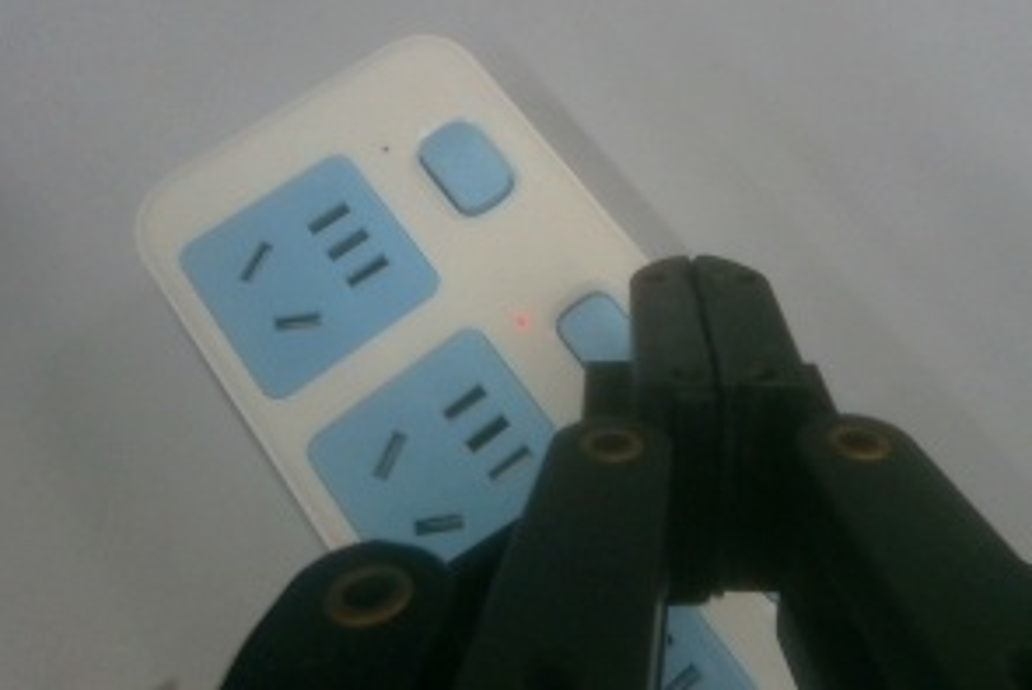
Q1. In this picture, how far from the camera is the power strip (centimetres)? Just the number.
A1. 13.4

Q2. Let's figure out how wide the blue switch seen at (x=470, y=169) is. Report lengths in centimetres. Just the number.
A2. 1.3

